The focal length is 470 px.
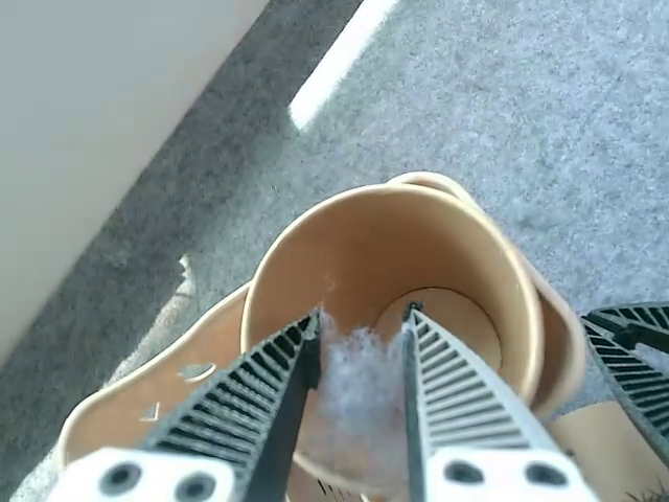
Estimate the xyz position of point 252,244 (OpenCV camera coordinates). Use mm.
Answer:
(-60, -5, 346)

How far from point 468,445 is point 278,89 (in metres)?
0.360

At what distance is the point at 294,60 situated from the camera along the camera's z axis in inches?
15.72

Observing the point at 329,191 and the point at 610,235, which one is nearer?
the point at 610,235

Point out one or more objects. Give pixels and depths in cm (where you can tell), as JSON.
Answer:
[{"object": "upright cup", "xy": [417, 240]}, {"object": "basket", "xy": [116, 419], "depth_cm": 16.3}]

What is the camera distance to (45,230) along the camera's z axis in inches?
14.44

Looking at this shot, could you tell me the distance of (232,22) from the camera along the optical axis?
1.375ft

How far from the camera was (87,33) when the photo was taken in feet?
1.074

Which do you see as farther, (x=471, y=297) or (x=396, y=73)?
(x=396, y=73)

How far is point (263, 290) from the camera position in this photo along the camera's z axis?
0.138 m

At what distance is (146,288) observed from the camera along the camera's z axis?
364 millimetres

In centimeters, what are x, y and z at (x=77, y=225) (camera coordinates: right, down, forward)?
(-20.9, -2.1, 38.7)

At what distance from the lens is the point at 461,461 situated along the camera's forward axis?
7.6 cm

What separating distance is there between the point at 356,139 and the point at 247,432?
0.937 ft

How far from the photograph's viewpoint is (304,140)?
1.195 ft

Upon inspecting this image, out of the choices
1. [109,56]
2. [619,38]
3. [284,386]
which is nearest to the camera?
[284,386]

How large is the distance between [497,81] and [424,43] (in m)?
0.068

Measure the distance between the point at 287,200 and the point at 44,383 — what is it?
0.770ft
